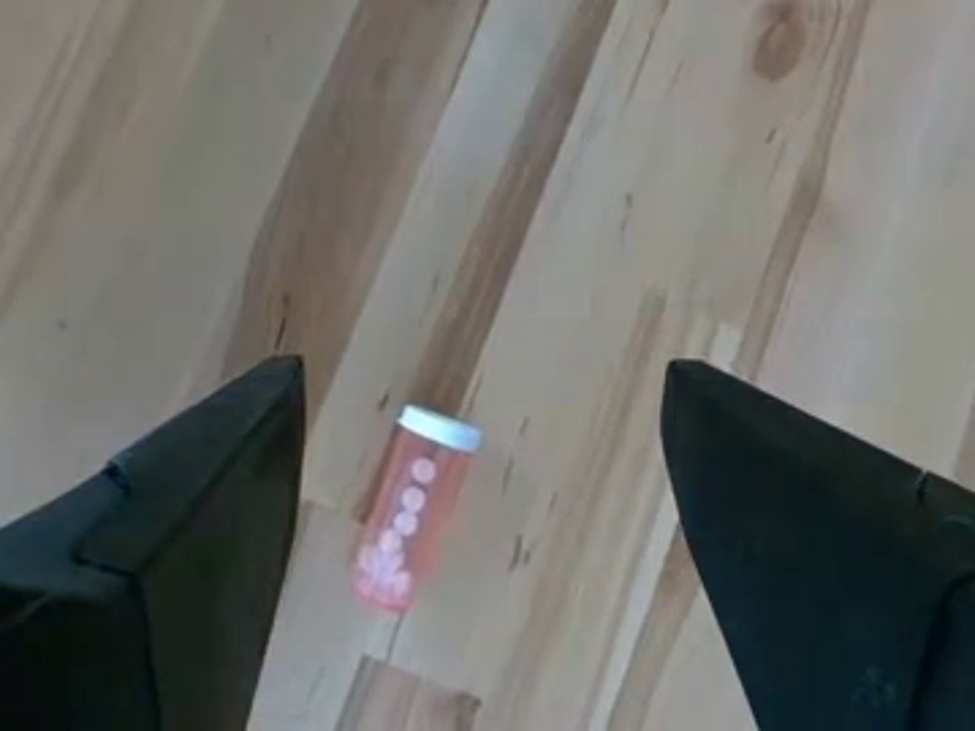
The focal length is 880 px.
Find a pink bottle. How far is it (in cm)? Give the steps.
Location: (408, 506)
Endpoints: (368, 601), (445, 415)
Apparent size = sqrt((445 - 368)^2 + (601 - 415)^2) = 201 px
Real size ≈ 6.8 cm
Distance from the camera = focal length * real size / apparent size = 880 * 6.8 / 201 = 29.8 cm
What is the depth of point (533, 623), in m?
0.303
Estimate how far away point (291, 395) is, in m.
0.094
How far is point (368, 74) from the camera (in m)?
0.319
